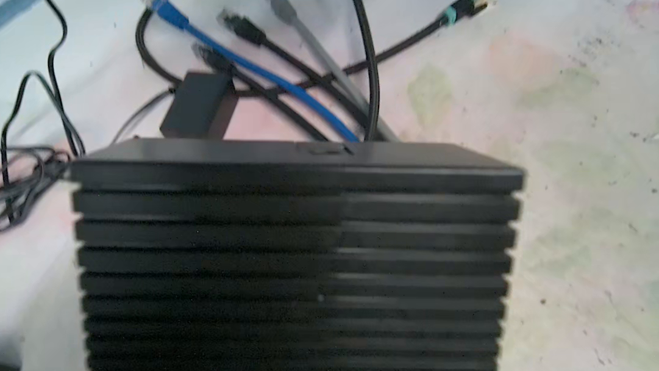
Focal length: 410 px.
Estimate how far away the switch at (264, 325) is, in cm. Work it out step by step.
Physical size ≈ 6.1 cm
Edges: (83, 325), (502, 325)
Size in the image = 502 − 83 = 419 px
Distance from the camera = focal length × physical size / size in the image = 410 × 6.1 / 419 = 6.0 cm
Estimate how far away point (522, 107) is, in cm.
25.4
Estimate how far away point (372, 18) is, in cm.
31.9
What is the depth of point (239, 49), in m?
0.330
